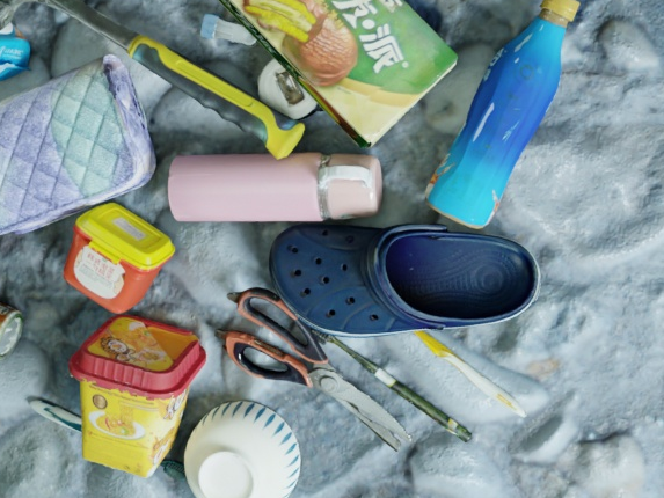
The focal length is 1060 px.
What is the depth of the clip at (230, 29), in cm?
103.2
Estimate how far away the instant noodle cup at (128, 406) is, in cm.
105.1
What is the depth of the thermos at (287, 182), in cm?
100.2
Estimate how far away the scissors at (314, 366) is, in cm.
104.3
